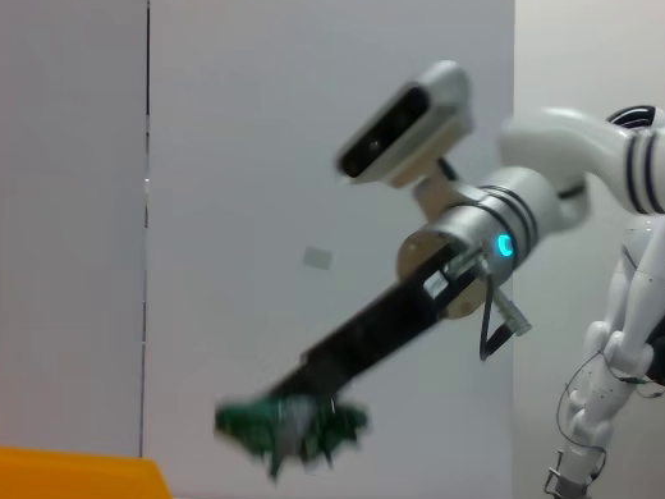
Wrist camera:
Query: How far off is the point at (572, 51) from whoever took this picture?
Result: 92.0 inches
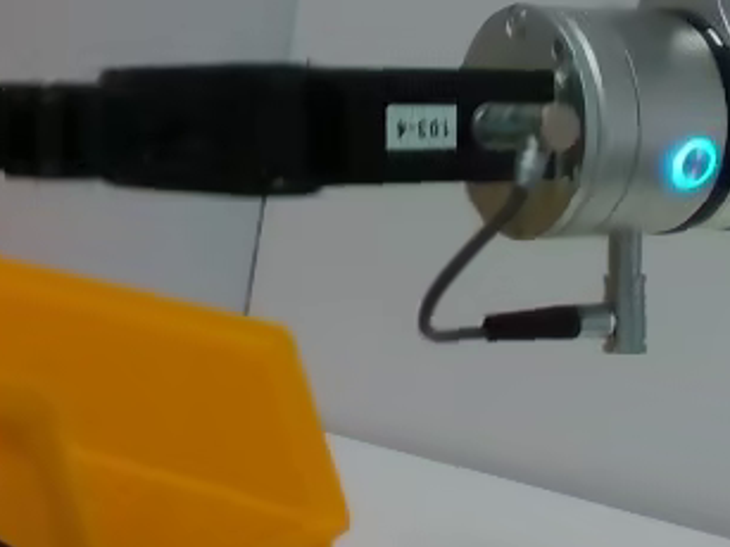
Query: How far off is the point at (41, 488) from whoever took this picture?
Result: 15.5 inches
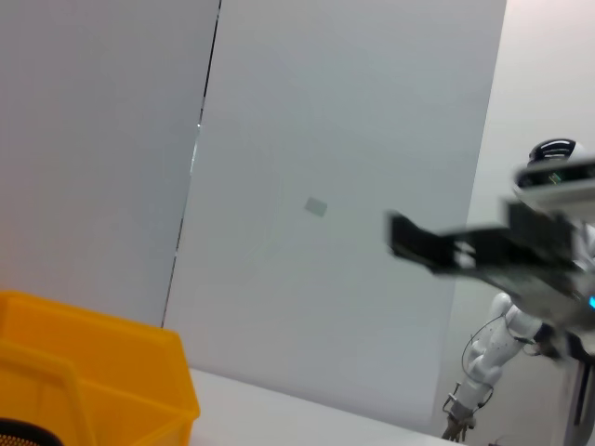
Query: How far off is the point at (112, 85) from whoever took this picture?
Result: 25.8 inches
